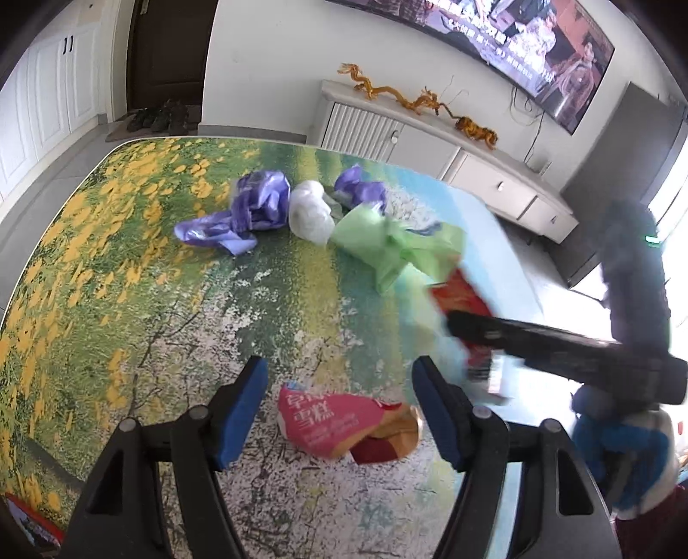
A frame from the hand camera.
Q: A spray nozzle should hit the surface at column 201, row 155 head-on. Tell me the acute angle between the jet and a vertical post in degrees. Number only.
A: 0
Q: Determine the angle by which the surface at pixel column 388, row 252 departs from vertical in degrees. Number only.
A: 17
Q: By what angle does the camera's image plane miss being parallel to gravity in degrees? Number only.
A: 49
